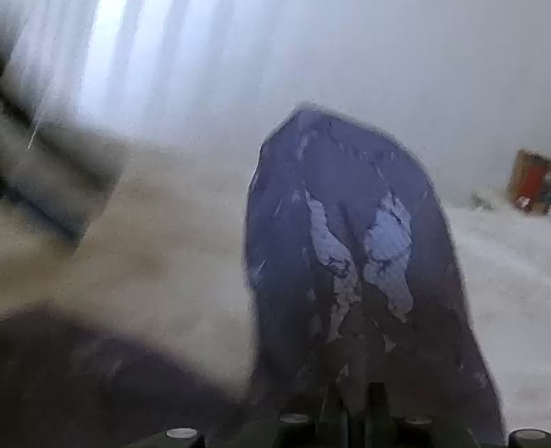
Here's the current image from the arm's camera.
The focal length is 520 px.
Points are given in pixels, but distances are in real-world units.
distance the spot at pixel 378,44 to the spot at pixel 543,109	2 ft
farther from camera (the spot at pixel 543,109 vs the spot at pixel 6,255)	the spot at pixel 543,109
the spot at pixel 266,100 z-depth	5 ft
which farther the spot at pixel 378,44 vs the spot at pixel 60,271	the spot at pixel 378,44
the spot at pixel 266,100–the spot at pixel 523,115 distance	3 ft
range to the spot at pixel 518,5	5 ft
